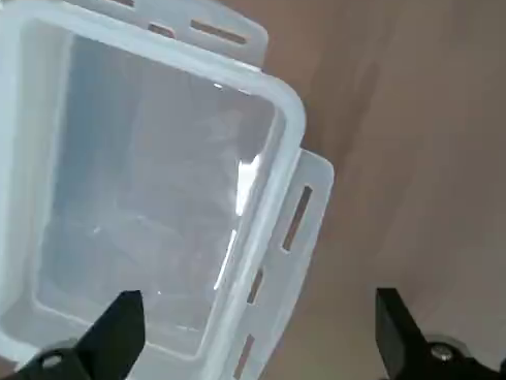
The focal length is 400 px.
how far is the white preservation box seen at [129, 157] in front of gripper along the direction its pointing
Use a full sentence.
Projected onto the approach axis, the distance from the fingertips to the white preservation box seen at [129, 157] comes to 18 cm.
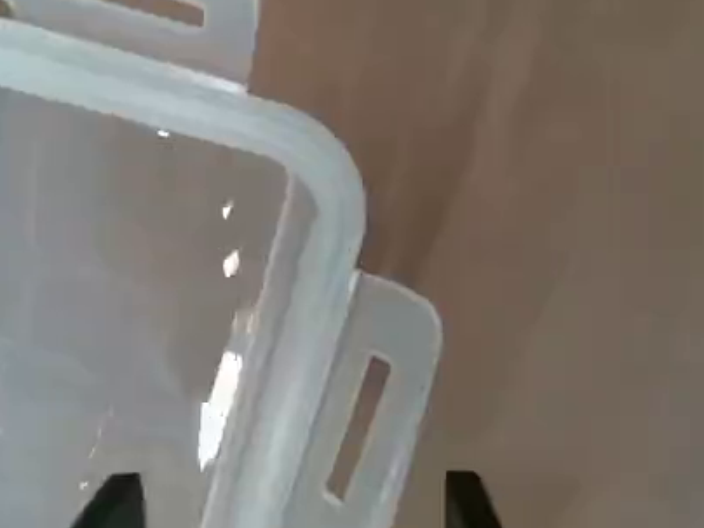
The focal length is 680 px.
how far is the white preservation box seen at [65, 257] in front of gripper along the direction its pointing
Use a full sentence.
Projected onto the approach axis, the distance from the fingertips to the white preservation box seen at [65, 257] comes to 11 cm.
